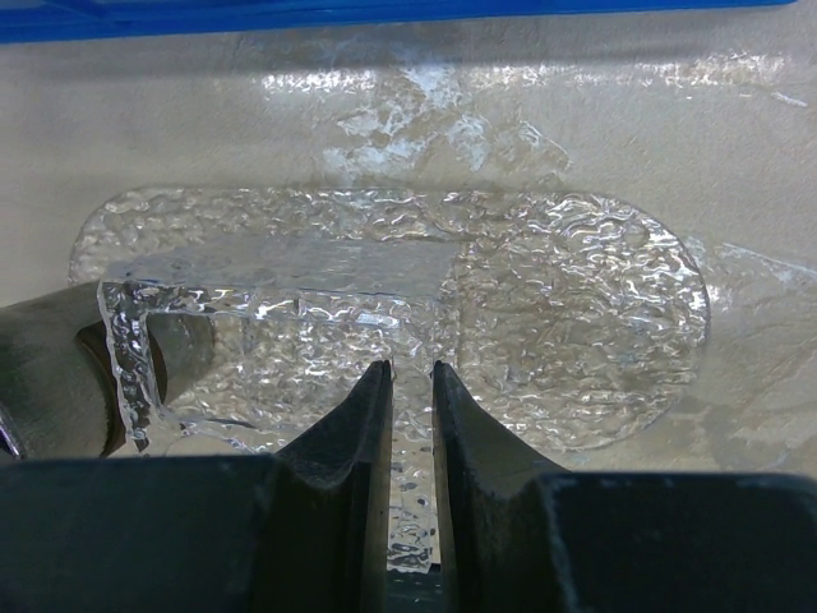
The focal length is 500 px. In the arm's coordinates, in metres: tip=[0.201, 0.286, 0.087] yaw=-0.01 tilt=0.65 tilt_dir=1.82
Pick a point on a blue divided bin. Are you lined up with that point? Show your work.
Blue divided bin: pixel (118, 22)
Where the gripper would land if lowered straight down: (446, 316)
Gap right in the picture ≈ -0.126 m
Gap up in the picture ≈ 0.116 m
Picture right, in the arm's axes = (cos(yaw), sin(yaw)) = (cos(-0.01), sin(-0.01)) = (1.000, -0.010)
Picture up, in the arm's axes = (-sin(yaw), cos(yaw)) = (0.010, 1.000)
Move = gap right × picture right + gap up × picture up = -0.126 × (1.000, -0.010) + 0.116 × (0.010, 1.000) = (-0.125, 0.117) m
Goal = tip + move = (0.201, 0.286) + (-0.125, 0.117) = (0.076, 0.403) m
Distance to move = √((-0.125)² + 0.117²) = 0.171 m
Lined up (within 0.02 m)? 0.171 ≥ 0.02, so no
